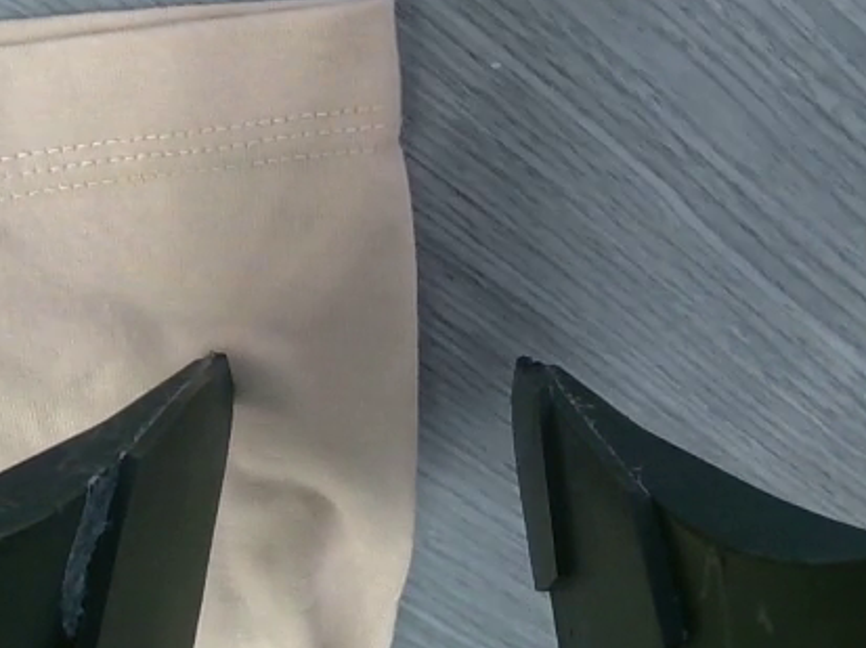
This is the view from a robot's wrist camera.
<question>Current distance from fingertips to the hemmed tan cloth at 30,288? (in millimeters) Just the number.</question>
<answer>64</answer>
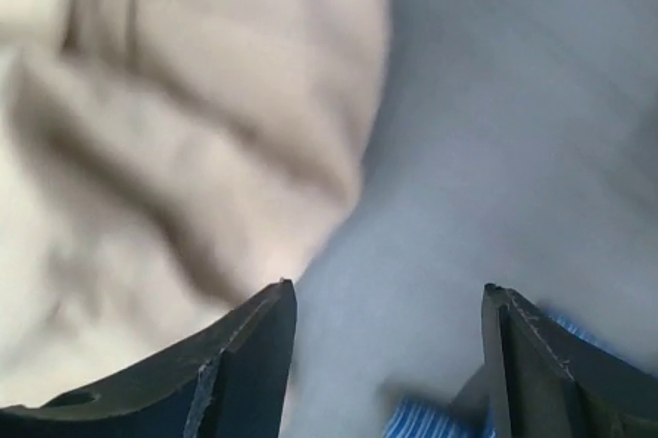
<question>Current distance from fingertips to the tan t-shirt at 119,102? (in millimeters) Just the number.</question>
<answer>134</answer>
